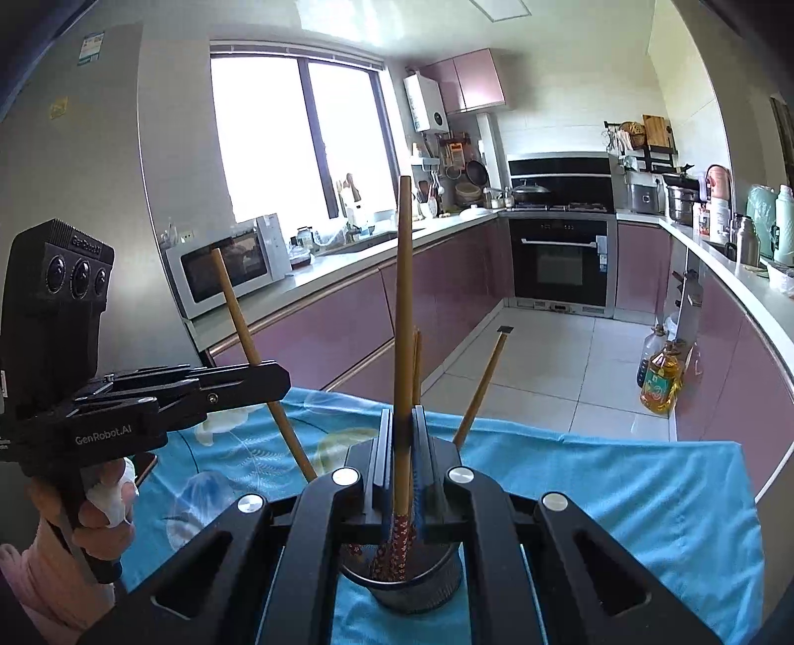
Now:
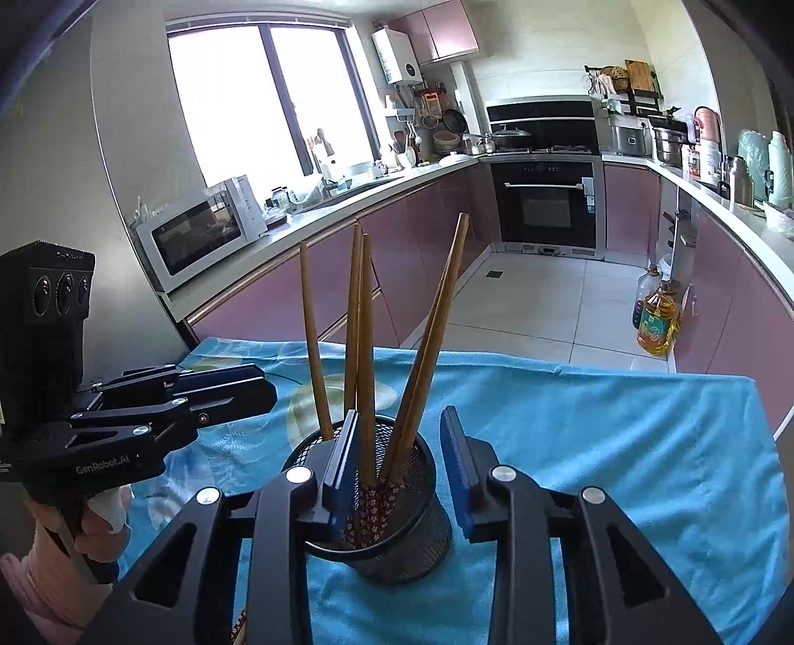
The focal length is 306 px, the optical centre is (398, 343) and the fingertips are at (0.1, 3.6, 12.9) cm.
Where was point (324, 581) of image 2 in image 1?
[348, 610]
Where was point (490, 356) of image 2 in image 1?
[502, 423]
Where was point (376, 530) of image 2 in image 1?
[401, 569]
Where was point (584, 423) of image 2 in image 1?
[580, 486]
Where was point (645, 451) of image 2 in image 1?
[632, 510]
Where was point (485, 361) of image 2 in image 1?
[497, 427]
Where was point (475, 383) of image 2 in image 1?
[488, 446]
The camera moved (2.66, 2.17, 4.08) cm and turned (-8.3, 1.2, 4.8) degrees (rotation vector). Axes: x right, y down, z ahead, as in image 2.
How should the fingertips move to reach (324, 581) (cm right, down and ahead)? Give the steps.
Same point in image 1: (348, 610)
Lens distortion: too large to triangulate
Depth by eye ≈ 17.7 cm
Right of the camera ≈ -5.7 cm
Down from the camera ≈ 18.4 cm
Offset = (right, down, depth) - fingertips = (-5.7, 18.4, 17.7) - (0.1, 3.6, 12.9) = (-5.8, 14.8, 4.8) cm
Between the fingers? no
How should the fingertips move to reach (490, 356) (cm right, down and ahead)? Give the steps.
Same point in image 1: (502, 423)
Lens distortion: too large to triangulate
Depth by eye ≈ 31.8 cm
Right of the camera ≈ 9.9 cm
Down from the camera ≈ 1.4 cm
Offset = (right, down, depth) - fingertips = (9.9, 1.4, 31.8) - (0.1, 3.6, 12.9) = (9.8, -2.2, 18.9) cm
Between the fingers? no
